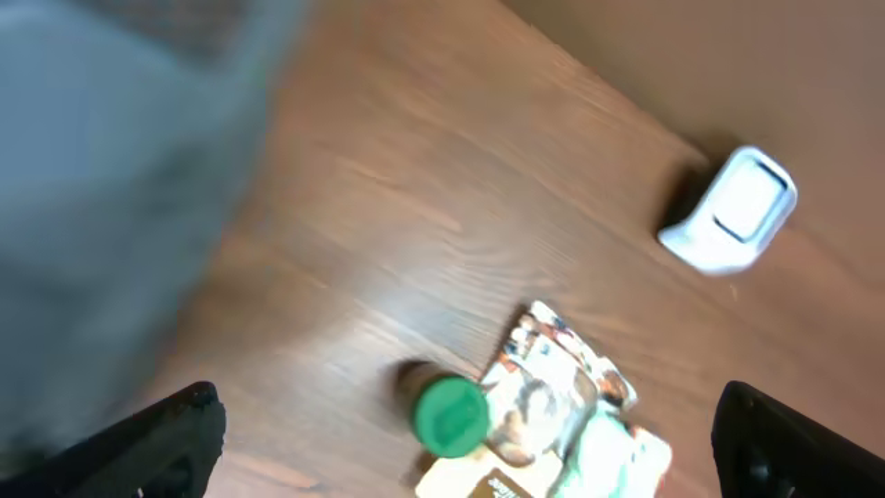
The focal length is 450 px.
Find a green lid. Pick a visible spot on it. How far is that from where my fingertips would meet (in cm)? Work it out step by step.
Where the fingertips would meet: pixel (440, 409), depth ≈ 9.5 cm
Green lid: pixel (450, 415), depth ≈ 36.9 cm
Forward = object depth − fingertip depth = 36.9 − 9.5 = 27.4 cm
Right of the fingertips ≈ 0.5 cm
Down from the fingertips ≈ 10.2 cm
Straight-line distance = √(forward² + right² + down²) = √(27.4² + 0.5² + 10.2²) = 29.2 cm
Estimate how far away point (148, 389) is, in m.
0.382
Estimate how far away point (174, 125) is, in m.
0.381
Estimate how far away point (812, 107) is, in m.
0.461
